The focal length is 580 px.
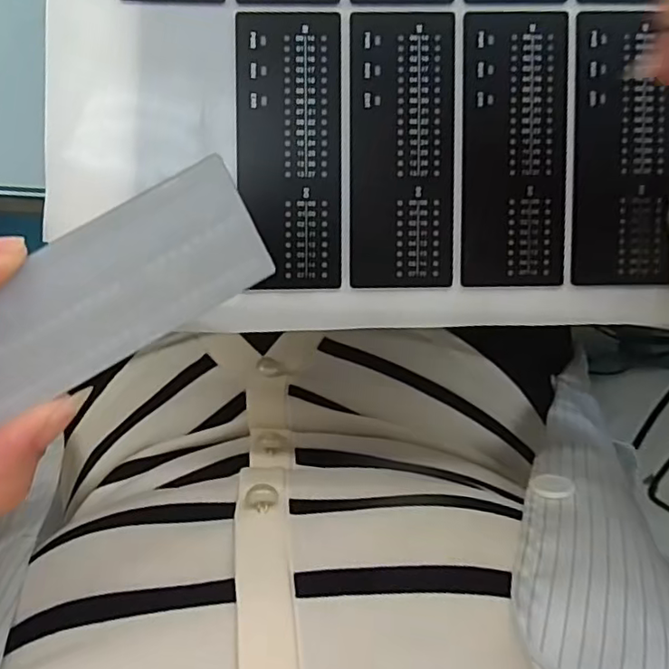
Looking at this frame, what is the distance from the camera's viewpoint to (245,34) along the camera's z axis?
18.5cm

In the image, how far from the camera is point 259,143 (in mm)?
192

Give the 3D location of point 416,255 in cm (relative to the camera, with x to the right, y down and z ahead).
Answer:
(2.7, -2.9, 20.8)

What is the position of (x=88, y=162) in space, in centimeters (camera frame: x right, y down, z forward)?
(-8.3, -5.8, 17.9)

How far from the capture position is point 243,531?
0.237 metres

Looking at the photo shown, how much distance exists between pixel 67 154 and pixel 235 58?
0.215ft

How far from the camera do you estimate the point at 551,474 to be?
11.35 inches

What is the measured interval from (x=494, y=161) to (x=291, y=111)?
0.237 feet

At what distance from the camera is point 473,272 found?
0.694ft

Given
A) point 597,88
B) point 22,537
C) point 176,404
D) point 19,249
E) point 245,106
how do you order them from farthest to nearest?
1. point 176,404
2. point 22,537
3. point 597,88
4. point 245,106
5. point 19,249

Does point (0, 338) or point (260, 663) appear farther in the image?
point (260, 663)

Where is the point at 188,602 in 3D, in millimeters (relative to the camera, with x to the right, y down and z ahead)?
(-56, 98, 220)

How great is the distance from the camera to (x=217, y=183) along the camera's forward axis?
143 mm

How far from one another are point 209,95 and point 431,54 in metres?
0.077

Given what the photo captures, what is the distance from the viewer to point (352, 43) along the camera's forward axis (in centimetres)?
19.2

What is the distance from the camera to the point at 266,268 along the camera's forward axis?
156mm

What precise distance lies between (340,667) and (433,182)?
167mm

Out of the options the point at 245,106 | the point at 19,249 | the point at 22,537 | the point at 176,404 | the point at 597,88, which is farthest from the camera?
the point at 176,404

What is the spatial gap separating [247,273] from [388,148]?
3.10 inches

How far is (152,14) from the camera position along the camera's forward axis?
0.583ft

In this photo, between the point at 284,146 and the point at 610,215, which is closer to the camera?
the point at 284,146

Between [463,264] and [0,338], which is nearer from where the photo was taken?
[0,338]

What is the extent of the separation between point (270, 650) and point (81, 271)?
0.485 feet
